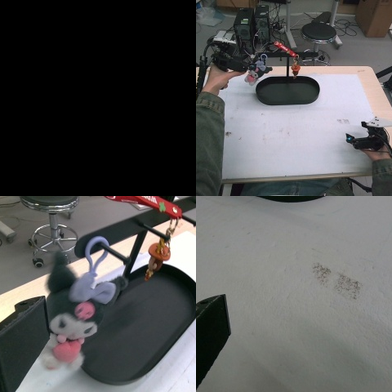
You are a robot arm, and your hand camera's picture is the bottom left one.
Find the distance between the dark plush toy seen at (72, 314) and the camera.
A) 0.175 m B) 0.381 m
A

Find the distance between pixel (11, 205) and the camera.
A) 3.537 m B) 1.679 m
B

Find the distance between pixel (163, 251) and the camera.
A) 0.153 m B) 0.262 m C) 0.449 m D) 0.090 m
B

